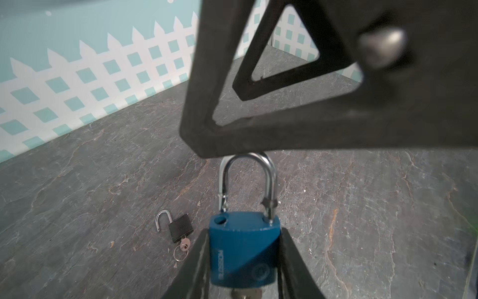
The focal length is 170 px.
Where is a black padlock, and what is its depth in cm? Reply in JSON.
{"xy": [181, 229], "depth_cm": 26.4}
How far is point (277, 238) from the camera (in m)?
0.086
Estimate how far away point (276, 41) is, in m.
0.740
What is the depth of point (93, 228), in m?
0.280
